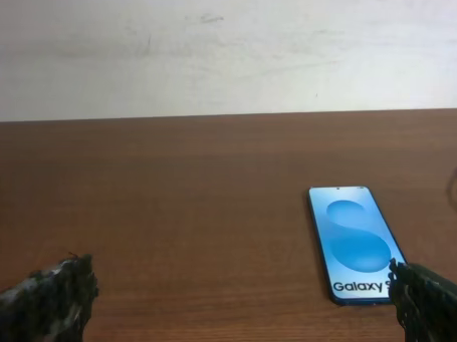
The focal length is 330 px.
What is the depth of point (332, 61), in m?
0.578
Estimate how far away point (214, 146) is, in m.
0.522
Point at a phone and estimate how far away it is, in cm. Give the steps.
Position in the image: (360, 247)
Endpoints: (321, 251), (393, 236)
Apparent size = √((393 − 321)² + (251 − 236)²) = 74 px
Physical size ≈ 7.6 cm
Distance from the camera = focal length × physical size ÷ apparent size = 330 × 7.6 ÷ 74 = 33.9 cm
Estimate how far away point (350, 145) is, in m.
0.512
